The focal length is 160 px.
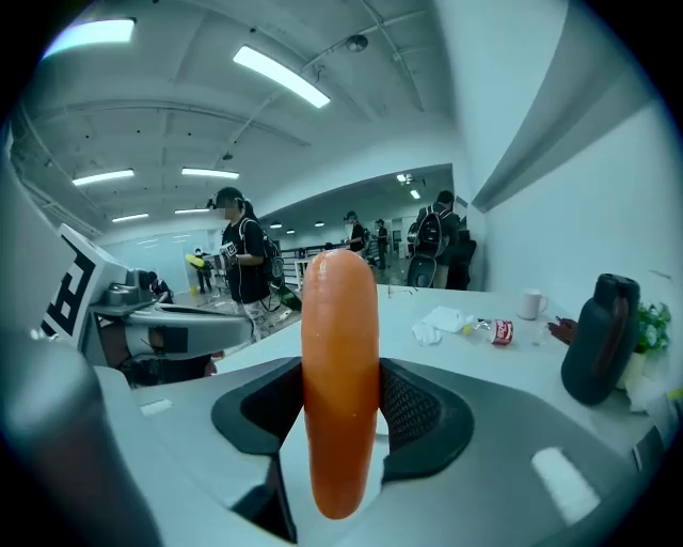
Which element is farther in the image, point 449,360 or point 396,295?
point 396,295

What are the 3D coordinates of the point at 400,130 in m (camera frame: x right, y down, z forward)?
(0.954, -2.322, 1.996)

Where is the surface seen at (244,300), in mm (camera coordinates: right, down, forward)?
(-744, 199, 1125)

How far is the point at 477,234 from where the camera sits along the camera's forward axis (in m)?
1.712

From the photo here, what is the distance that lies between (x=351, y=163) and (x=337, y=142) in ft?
1.982

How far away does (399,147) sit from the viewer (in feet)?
6.872

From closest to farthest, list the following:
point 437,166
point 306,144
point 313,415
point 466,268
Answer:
1. point 313,415
2. point 466,268
3. point 437,166
4. point 306,144

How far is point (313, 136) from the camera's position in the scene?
2628 millimetres

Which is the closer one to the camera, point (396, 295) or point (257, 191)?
point (396, 295)

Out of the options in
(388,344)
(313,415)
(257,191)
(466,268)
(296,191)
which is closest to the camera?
(313,415)

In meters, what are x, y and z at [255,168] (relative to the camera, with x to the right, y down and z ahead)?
(-2.419, -3.004, 3.736)

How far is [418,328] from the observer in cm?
41.4

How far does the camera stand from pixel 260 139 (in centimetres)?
252.6

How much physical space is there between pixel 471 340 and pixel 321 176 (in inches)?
140.79

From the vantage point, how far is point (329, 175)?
9.635ft

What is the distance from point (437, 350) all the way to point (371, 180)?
289.7cm

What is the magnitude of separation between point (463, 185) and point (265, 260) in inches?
101.54

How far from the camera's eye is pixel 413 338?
1.321 ft

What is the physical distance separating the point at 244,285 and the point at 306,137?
3253 millimetres

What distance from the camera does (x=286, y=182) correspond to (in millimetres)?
3626

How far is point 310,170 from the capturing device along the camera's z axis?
3.160 meters

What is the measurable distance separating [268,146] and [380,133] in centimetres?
239.3

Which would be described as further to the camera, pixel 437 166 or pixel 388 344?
pixel 437 166
